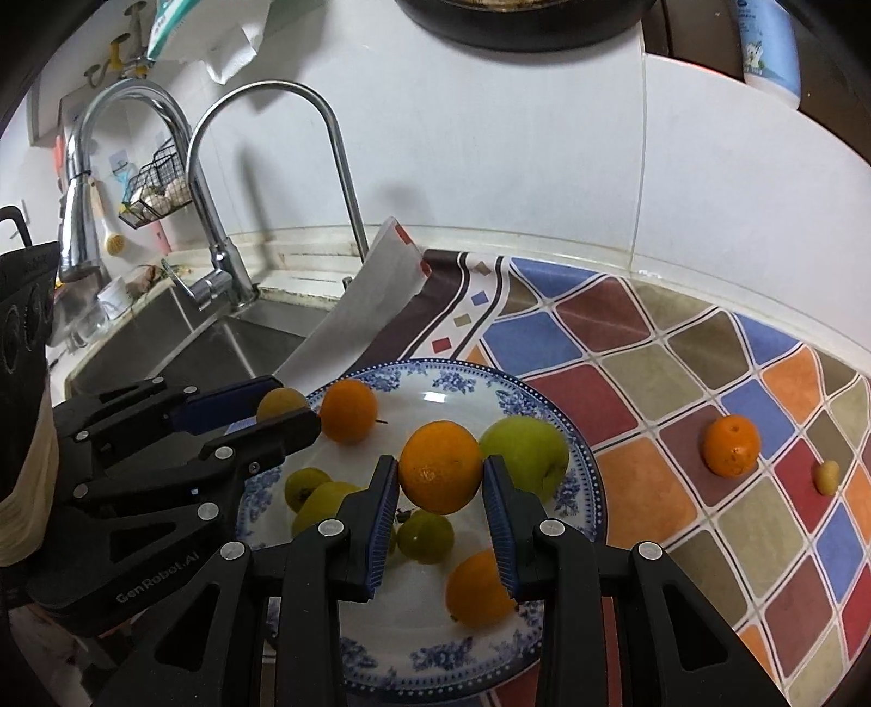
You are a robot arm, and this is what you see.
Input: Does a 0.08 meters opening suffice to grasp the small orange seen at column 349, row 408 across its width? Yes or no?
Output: Yes.
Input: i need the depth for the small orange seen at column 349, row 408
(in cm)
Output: The depth is 20 centimeters.
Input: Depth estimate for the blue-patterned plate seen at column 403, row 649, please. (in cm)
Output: That's 12 centimeters.
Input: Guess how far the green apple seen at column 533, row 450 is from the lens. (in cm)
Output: 15 centimeters from the camera.
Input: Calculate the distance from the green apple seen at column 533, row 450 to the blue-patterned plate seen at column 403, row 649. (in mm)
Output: They're about 114 millimeters apart.
